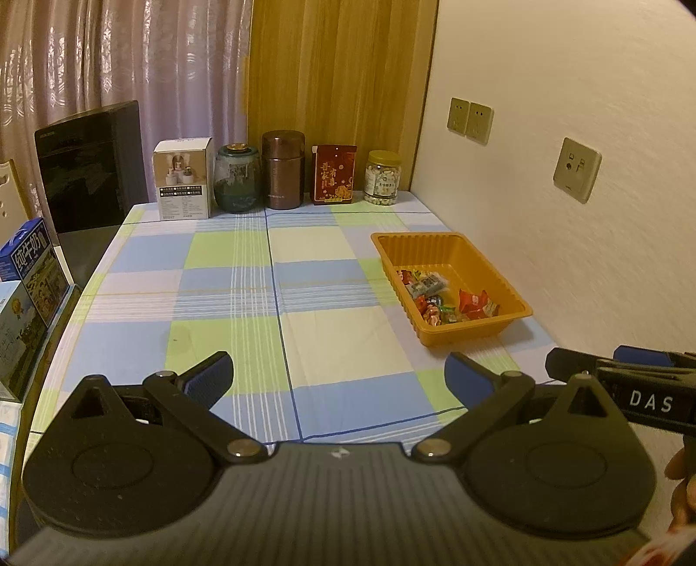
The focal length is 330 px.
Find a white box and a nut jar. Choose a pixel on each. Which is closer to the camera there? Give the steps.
White box: pixel (183, 179), depth ≈ 68.8 cm
Nut jar: pixel (383, 177), depth ≈ 85.9 cm
Compare the depths: 68.8 < 85.9
Closer to the camera: white box
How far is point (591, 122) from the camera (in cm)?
36.4
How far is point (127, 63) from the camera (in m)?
1.121
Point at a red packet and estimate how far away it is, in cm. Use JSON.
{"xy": [334, 174], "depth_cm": 82.5}
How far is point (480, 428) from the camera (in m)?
0.065
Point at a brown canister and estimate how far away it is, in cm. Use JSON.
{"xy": [283, 170], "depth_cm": 78.0}
